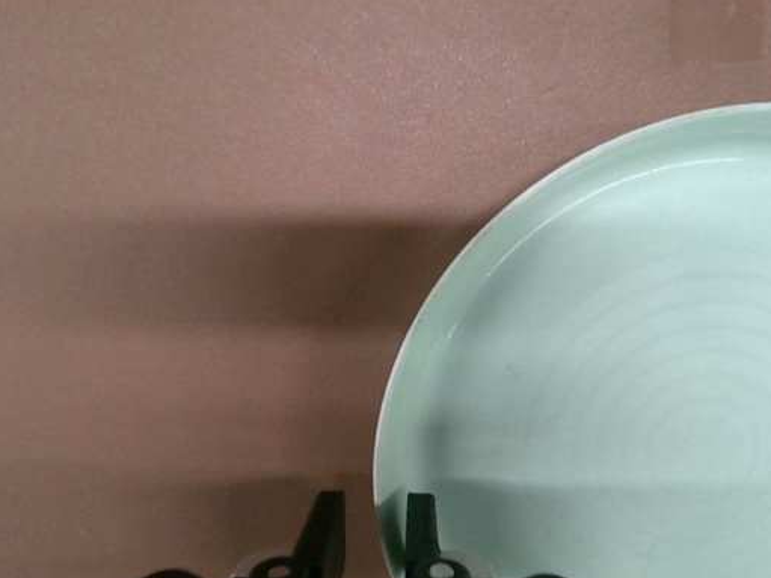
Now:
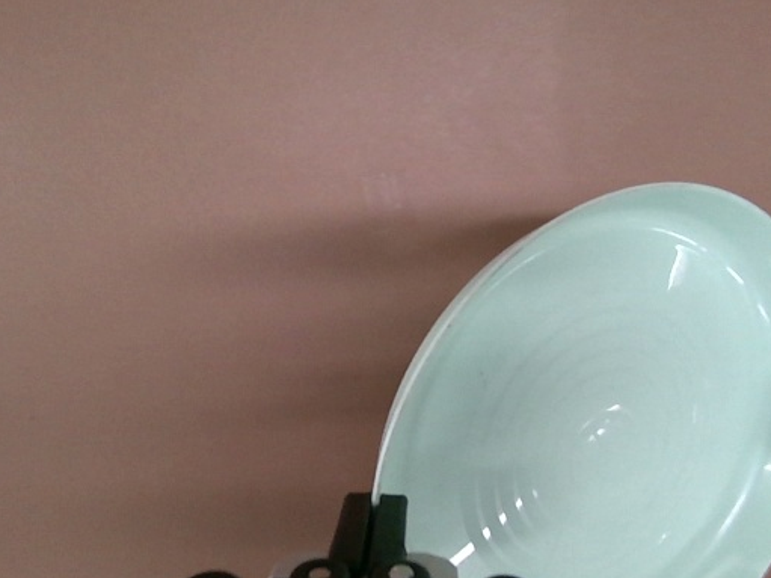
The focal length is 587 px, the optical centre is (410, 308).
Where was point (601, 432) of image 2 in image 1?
moved
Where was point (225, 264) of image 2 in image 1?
[331, 95]
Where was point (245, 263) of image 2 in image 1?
[375, 97]
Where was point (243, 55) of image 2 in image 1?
out of view
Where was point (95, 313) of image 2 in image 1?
[27, 173]
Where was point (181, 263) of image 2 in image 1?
[235, 81]
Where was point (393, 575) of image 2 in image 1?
on the gripper
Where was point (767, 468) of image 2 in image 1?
out of view
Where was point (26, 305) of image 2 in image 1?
out of view
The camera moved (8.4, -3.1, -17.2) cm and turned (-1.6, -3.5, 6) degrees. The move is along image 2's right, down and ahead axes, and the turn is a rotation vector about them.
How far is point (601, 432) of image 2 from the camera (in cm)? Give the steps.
In image 1: it moved, so can't triangulate
Estimated depth ≈ 17.6 cm
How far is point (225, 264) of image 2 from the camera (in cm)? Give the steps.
In image 1: (331, 95)
Lens distortion: small
With the camera's turn undone = (331, 95) rotated by (1.6, 3.5, -6) degrees = (344, 86)
Shift in y = 86 - 264 = -178 px
Pixels from centre = 86 - 308 = -222 px
Depth = (focal length × move down - pixels from centre × move ahead) / shift = (587 × (-3.1) - (-222) × (-17.2)) / (-178) = (-1819.7 - 3818.4) / (-178) = -5638.1 / (-178) = 31.7 cm
